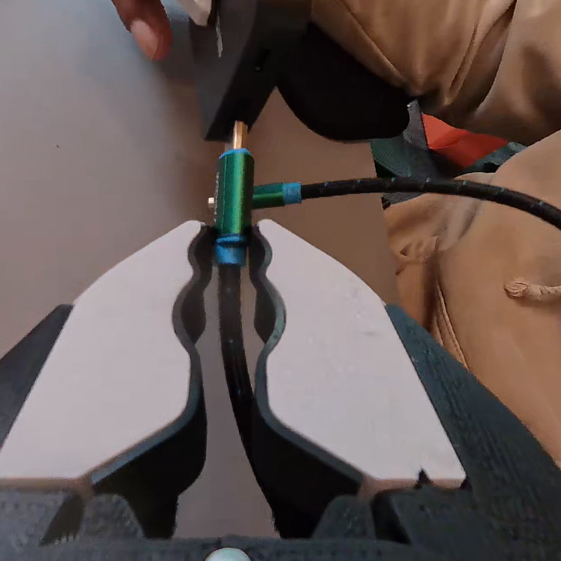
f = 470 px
depth of the spot at [462, 360]
Answer: 30.9 cm
camera to the spot at [108, 480] distance pls
Answer: 6.3 cm
Camera-wise, the spot at [358, 2] or the spot at [390, 91], which is closer?
Answer: The spot at [358, 2]
depth of the spot at [414, 300]
Answer: 34.9 cm
What is the Euclidean distance between the spot at [390, 91] and the spot at [414, 300]?
Answer: 17.7 cm
